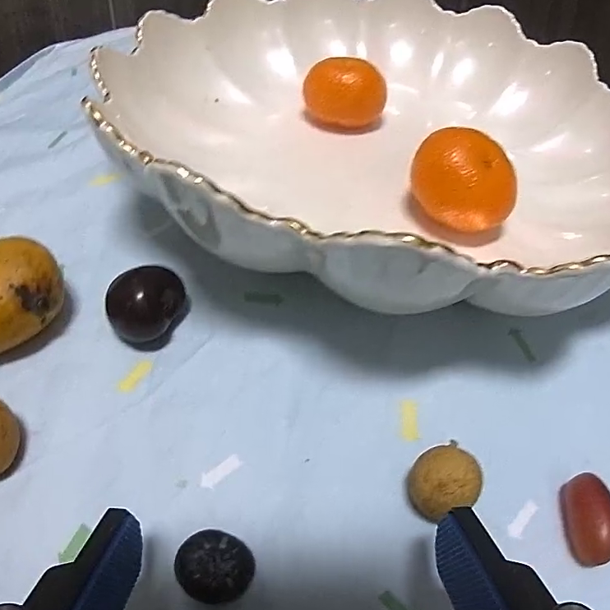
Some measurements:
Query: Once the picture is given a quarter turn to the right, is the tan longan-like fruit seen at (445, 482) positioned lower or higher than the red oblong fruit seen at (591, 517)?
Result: higher
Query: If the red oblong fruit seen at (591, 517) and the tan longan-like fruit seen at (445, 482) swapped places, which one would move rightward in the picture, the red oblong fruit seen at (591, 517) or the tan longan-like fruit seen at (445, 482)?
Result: the tan longan-like fruit
